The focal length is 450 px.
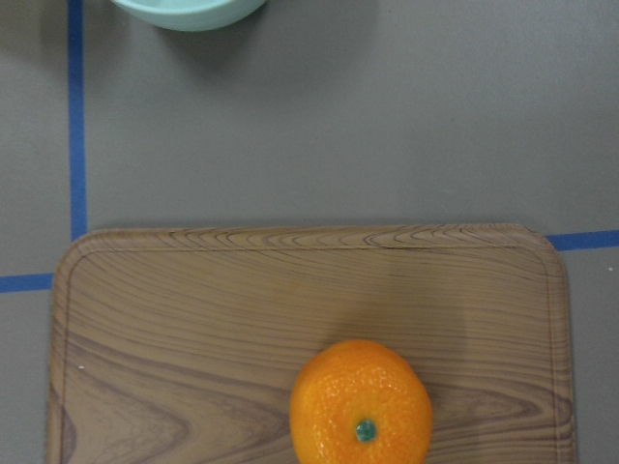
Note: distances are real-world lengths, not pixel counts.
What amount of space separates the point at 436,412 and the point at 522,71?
0.216m

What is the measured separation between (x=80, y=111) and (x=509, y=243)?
27.8 cm

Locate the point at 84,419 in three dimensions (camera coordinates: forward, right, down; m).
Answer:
(0.256, -0.129, 0.105)

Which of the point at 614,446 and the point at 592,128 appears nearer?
the point at 614,446

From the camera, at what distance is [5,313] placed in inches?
10.85

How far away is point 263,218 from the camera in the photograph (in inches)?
10.95

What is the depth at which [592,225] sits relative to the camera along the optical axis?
0.274 meters

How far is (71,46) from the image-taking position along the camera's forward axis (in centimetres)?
29.4

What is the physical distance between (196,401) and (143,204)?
123 mm

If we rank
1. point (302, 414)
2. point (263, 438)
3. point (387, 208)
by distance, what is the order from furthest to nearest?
point (387, 208) > point (263, 438) > point (302, 414)

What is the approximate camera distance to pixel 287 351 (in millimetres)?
256

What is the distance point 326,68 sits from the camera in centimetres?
28.9

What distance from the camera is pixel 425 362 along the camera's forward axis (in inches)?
9.98

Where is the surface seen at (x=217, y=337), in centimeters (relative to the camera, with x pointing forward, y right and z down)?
(25.8, -5.3, 5.9)

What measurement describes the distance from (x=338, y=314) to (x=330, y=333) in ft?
0.039

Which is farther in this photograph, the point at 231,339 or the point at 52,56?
the point at 52,56

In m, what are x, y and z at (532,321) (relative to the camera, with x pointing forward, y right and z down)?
(0.256, 0.127, 0.049)

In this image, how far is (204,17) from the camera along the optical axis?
0.245m

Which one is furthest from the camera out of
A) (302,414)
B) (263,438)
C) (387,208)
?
(387,208)

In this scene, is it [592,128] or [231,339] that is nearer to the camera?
[231,339]

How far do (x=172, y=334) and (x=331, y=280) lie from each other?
9.7cm

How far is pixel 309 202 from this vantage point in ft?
0.915

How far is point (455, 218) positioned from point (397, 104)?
8.0 centimetres
